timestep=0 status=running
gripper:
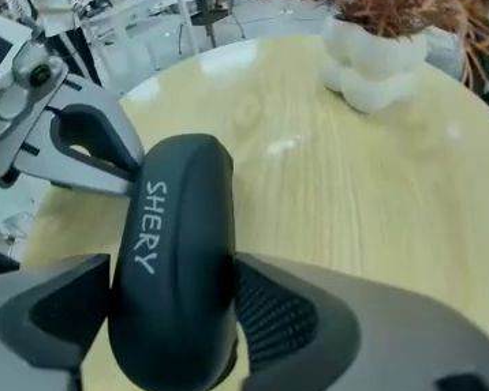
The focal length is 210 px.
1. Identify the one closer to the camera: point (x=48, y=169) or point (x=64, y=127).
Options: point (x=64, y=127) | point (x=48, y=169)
point (x=48, y=169)
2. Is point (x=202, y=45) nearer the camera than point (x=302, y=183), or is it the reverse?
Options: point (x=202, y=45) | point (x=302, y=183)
point (x=302, y=183)
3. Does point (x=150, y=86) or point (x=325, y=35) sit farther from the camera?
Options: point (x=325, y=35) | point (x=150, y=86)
point (x=150, y=86)
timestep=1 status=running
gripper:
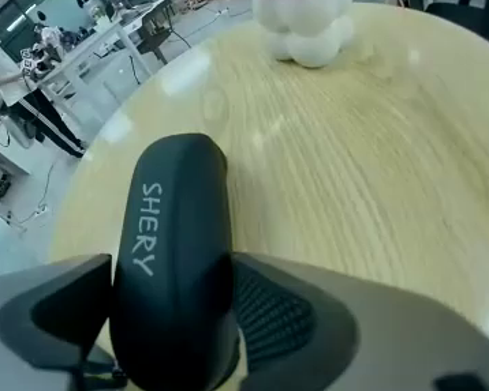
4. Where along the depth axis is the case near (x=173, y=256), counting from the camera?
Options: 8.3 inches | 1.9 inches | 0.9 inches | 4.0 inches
4.0 inches
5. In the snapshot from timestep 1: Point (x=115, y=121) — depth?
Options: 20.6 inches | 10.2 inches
10.2 inches
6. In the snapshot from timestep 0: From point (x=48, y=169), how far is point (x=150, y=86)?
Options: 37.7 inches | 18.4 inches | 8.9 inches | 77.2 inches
8.9 inches
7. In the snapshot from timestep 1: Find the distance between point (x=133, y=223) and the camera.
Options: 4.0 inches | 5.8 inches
4.0 inches
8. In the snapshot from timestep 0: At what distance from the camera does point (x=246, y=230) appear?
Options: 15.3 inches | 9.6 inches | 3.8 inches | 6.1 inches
6.1 inches
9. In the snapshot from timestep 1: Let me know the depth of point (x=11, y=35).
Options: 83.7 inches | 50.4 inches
50.4 inches
